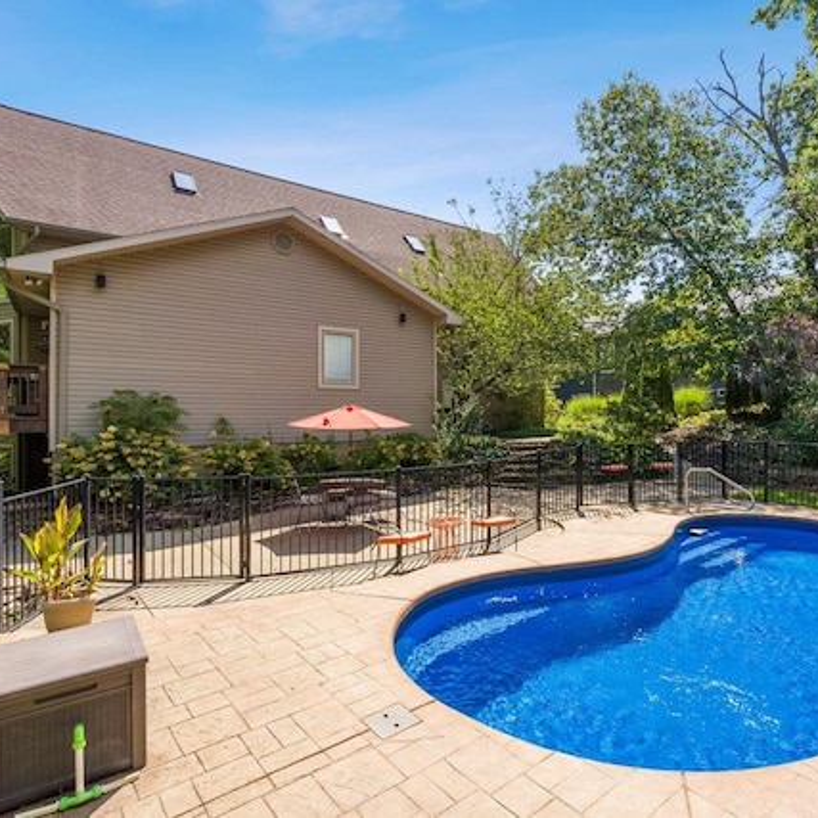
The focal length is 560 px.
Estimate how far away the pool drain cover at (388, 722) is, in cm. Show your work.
Edge pixels: (369, 730), (412, 711)
True size ~ 31.5 cm
Size in pixels = sqrt((412 - 369)**2 + (730 - 711)**2) = 47 px
Depth = focal length * true size / size in pixels = 560 * 31.5 / 47 = 375.3 cm
